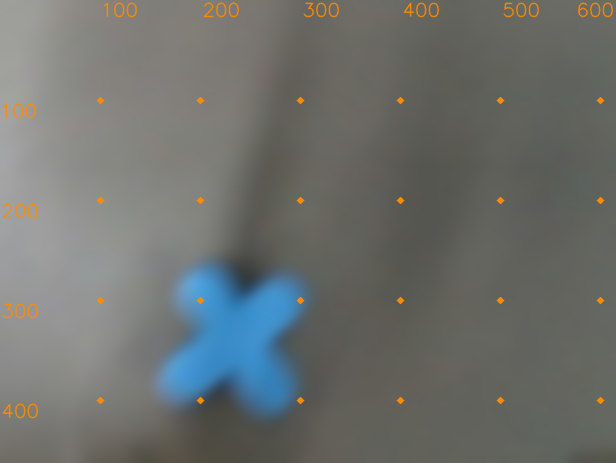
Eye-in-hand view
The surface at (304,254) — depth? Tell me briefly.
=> Approximately 0.168 m.
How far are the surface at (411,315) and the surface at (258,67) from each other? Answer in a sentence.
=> That's roughly 0.055 m.
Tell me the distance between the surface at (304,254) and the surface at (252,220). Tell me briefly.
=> Around 0.012 m, point to point.
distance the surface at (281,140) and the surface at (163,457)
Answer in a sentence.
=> It's about 0.064 m.
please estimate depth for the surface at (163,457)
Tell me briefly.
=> Somewhere near 0.167 m.
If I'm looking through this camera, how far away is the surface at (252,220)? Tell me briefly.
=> Approximately 0.166 m.
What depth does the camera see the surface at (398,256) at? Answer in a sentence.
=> It's roughly 0.171 m from the lens.
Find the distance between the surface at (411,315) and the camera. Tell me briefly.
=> Depth: 0.173 m.
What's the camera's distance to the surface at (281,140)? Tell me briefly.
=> Somewhere near 0.166 m.
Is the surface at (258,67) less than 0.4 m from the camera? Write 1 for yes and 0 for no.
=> 1
